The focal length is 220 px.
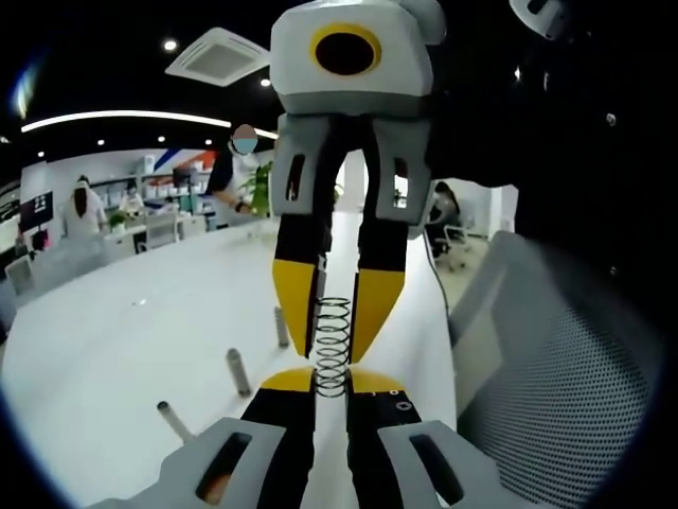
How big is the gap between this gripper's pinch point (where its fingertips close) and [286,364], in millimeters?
158

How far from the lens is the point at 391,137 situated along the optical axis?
3.94 inches

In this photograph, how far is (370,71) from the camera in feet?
0.226

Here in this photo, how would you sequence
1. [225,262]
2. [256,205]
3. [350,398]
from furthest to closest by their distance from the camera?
[256,205]
[225,262]
[350,398]

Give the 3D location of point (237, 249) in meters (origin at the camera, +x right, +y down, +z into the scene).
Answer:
(-0.366, -0.052, 0.776)

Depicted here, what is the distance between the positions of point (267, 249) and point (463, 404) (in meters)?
0.736

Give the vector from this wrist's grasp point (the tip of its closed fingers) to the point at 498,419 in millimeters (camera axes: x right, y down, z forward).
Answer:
(152, 91, 17)

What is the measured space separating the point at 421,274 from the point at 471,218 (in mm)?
4201

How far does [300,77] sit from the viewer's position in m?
0.076

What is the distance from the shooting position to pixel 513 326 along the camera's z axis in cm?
18.8

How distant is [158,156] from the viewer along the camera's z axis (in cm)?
313.5

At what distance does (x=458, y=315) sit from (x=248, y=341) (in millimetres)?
322

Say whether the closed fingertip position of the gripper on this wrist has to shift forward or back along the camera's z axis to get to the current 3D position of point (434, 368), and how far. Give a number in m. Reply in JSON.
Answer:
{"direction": "forward", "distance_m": 0.116}

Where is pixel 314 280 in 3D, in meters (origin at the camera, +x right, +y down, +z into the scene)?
(-0.010, 0.008, 0.101)

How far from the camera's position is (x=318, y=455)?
134 millimetres

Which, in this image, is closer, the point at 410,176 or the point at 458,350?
the point at 410,176

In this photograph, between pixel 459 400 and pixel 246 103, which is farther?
pixel 246 103

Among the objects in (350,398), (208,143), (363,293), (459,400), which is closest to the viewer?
(350,398)

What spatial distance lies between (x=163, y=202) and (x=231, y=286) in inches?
166.56

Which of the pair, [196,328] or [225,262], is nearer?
[196,328]

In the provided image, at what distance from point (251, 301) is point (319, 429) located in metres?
0.288

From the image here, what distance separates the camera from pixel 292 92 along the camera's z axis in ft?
0.282

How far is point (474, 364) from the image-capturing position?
23.0cm

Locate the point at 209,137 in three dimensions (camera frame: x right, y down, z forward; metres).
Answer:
(-2.842, -2.821, 3.842)

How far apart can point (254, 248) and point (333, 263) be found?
342 mm

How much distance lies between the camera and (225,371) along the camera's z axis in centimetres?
22.2

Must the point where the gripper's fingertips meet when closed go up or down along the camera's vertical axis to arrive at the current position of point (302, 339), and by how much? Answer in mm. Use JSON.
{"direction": "up", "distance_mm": 23}
